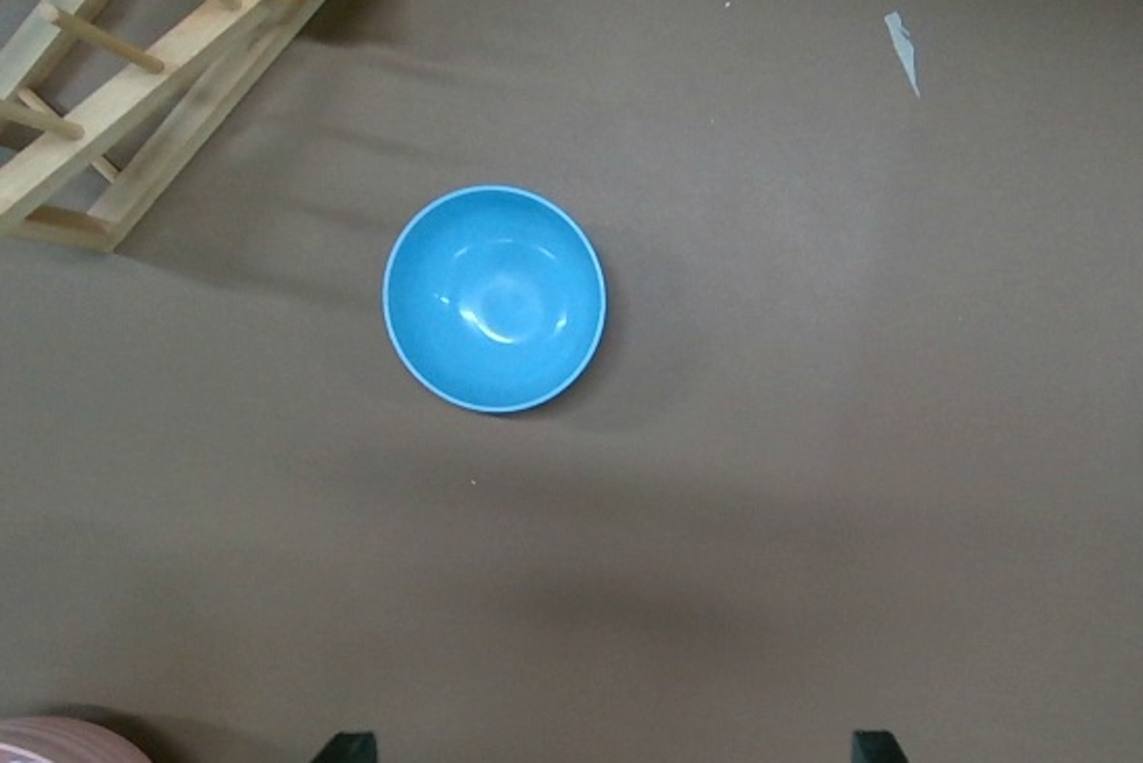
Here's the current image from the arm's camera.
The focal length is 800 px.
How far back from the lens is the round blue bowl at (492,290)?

0.518 meters.

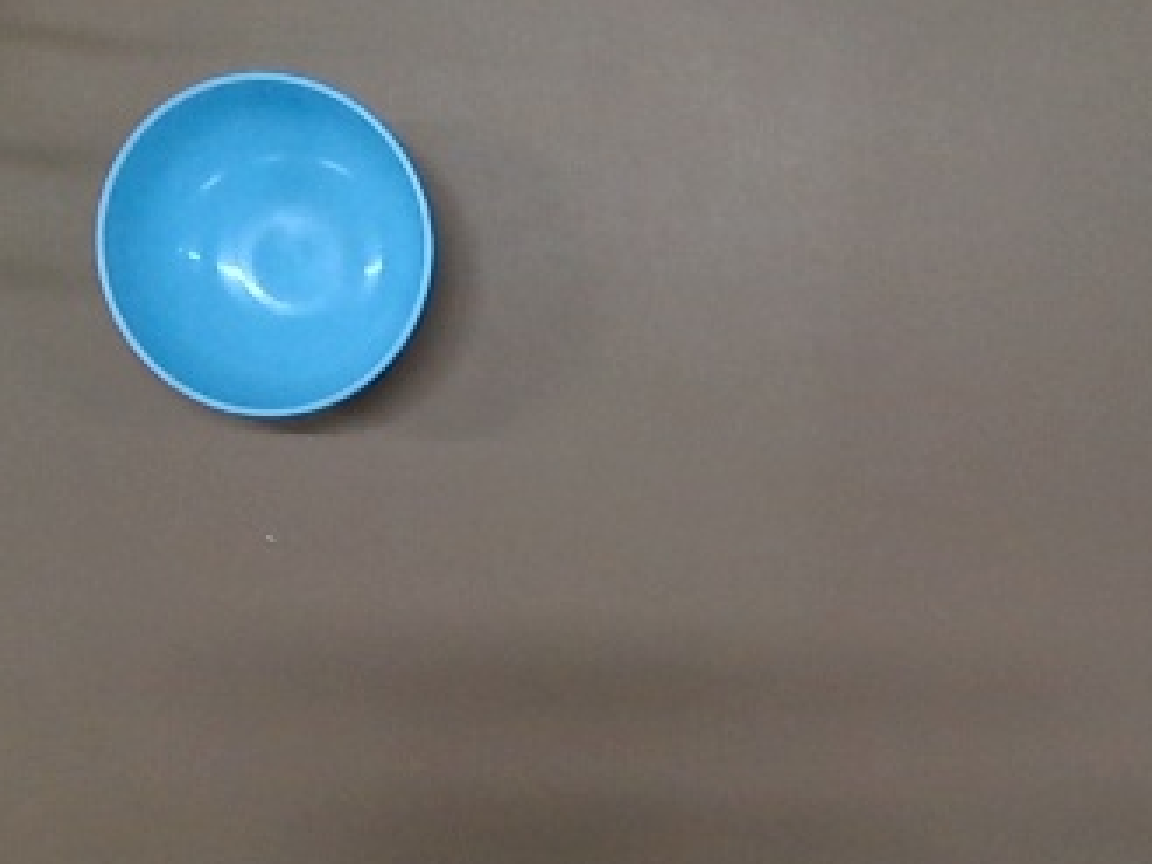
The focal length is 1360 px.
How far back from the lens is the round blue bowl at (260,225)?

0.572 meters.

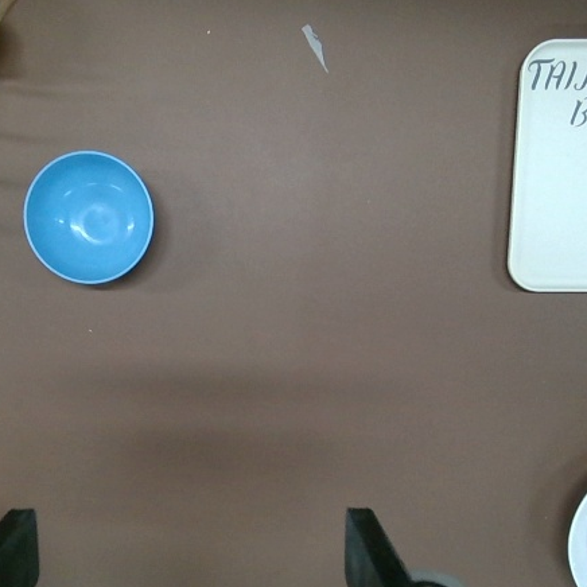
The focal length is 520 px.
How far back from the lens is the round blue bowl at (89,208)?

0.570 meters.

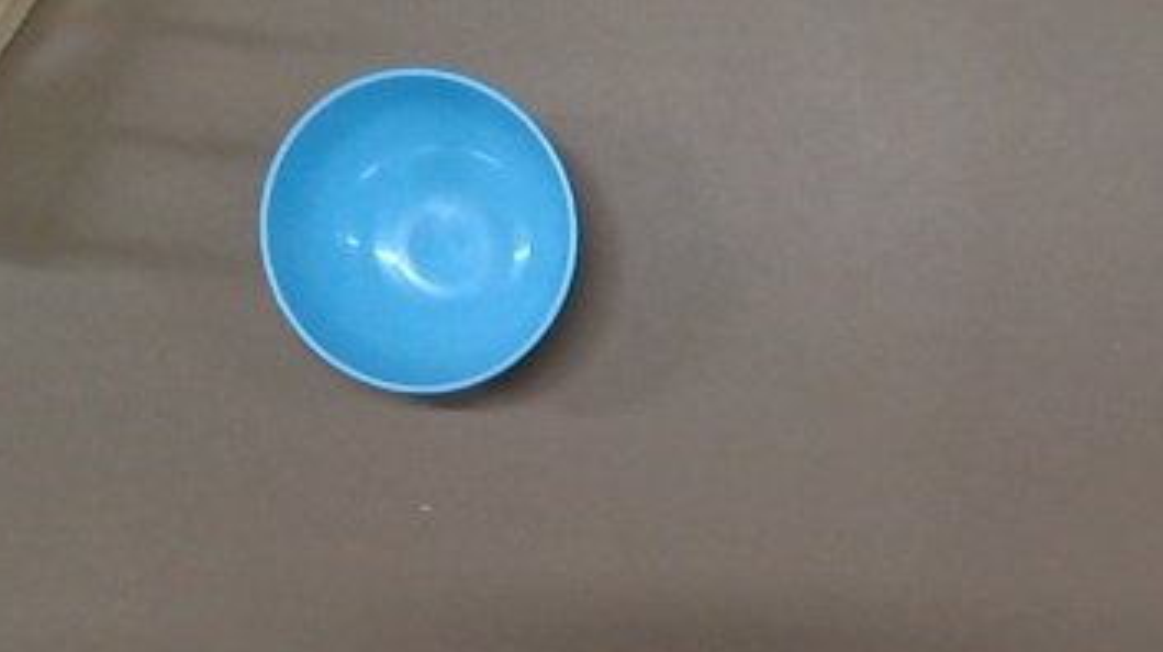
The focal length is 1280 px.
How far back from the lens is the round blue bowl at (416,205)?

0.570 meters.

